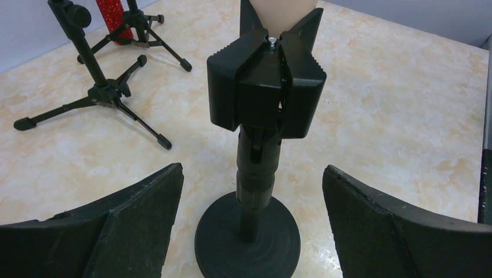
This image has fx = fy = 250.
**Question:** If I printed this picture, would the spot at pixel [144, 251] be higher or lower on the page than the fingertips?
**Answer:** lower

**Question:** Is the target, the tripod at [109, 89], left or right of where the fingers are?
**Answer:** left

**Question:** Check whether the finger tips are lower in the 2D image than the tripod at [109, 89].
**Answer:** yes

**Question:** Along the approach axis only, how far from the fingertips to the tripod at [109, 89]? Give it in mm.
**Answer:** 190

